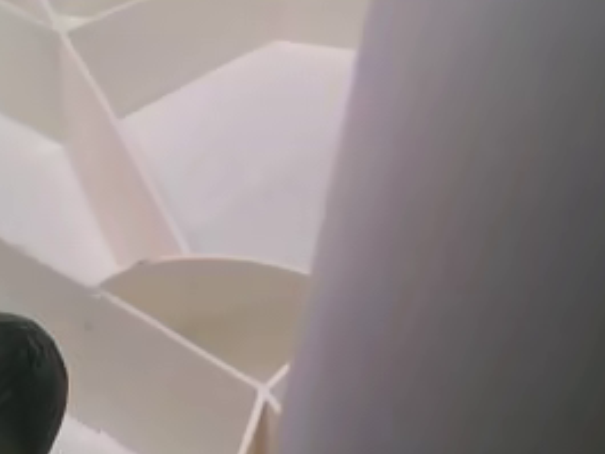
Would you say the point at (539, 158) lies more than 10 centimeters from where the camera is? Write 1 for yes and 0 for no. 0
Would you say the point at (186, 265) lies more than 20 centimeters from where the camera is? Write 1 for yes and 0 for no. 0
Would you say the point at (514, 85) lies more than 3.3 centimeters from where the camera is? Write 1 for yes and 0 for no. 1
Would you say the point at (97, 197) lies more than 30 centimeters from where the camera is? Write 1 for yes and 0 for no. 0
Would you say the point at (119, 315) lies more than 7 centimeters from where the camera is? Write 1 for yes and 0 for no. 1
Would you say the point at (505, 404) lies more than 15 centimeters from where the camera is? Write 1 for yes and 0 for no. 0
